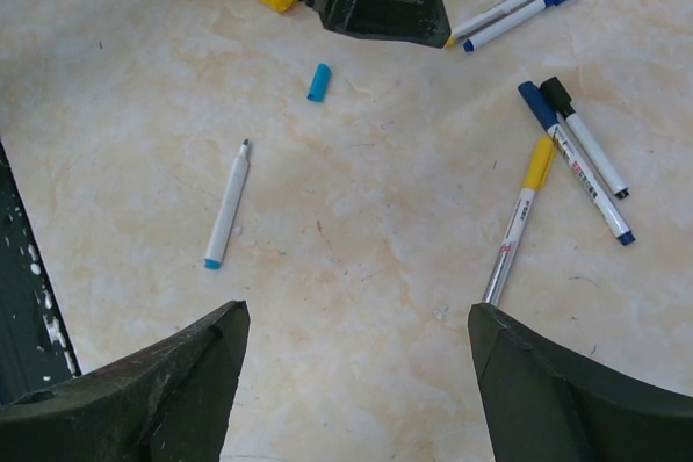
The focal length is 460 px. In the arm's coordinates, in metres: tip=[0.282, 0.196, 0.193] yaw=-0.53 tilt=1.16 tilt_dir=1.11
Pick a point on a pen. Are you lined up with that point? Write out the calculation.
Pen: at (529, 93)
Going straight down, the gripper lands at: (400, 347)
Gap right in the image ≈ 0.102 m
Gap up in the image ≈ 0.185 m
Image right, in the arm's axes = (cos(yaw), sin(yaw)) = (cos(-0.53), sin(-0.53)) = (0.863, -0.506)
Image up, in the arm's axes = (-sin(yaw), cos(yaw)) = (0.506, 0.863)
Move = gap right × image right + gap up × image up = 0.102 × (0.863, -0.506) + 0.185 × (0.506, 0.863) = (0.182, 0.108) m
Goal = tip + move = (0.282, 0.196) + (0.182, 0.108) = (0.464, 0.304) m
Length of the move = √(0.182² + 0.108²) = 0.212 m
Lined up (within 0.02 m)? 0.212 ≥ 0.02, so no
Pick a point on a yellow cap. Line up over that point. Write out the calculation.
Yellow cap: at (542, 154)
Going straight down, the gripper lands at: (400, 347)
Gap right in the image ≈ 0.106 m
Gap up in the image ≈ 0.134 m
Image right, in the arm's axes = (cos(yaw), sin(yaw)) = (cos(-0.53), sin(-0.53)) = (0.863, -0.506)
Image up, in the arm's axes = (-sin(yaw), cos(yaw)) = (0.506, 0.863)
Move = gap right × image right + gap up × image up = 0.106 × (0.863, -0.506) + 0.134 × (0.506, 0.863) = (0.159, 0.062) m
Goal = tip + move = (0.282, 0.196) + (0.159, 0.062) = (0.441, 0.258) m
Length of the move = √(0.159² + 0.062²) = 0.171 m
Lined up before the move (within 0.02 m)? 0.171 ≥ 0.02, so no
